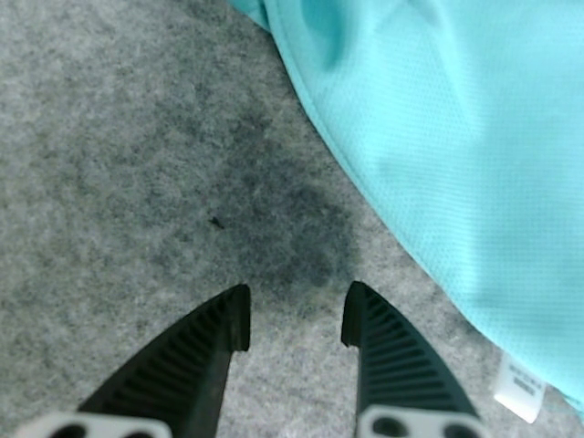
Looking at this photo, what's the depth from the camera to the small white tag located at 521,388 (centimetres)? The depth is 13.9 centimetres.
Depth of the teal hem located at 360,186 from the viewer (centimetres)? Its depth is about 13.6 centimetres.
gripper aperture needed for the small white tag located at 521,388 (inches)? Roughly 0.7 inches.
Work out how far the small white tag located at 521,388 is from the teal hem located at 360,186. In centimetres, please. Best guess: 8.7 centimetres.
